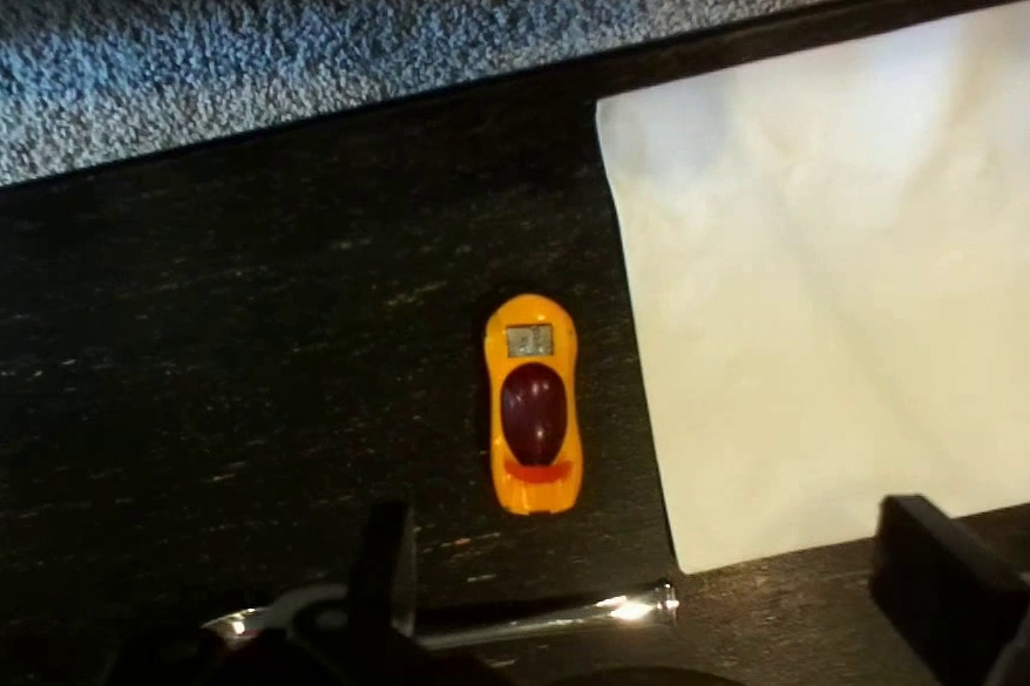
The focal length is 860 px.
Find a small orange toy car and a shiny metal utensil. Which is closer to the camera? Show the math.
Small orange toy car: at (529, 330), depth ~ 27.6 cm
Shiny metal utensil: at (644, 608), depth ~ 31.8 cm
Depths: 27.6 < 31.8
Answer: small orange toy car
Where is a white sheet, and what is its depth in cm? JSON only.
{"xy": [873, 185], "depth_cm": 27.7}
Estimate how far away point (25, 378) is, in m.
0.296
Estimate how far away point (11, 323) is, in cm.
29.1
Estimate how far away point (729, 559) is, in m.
0.312
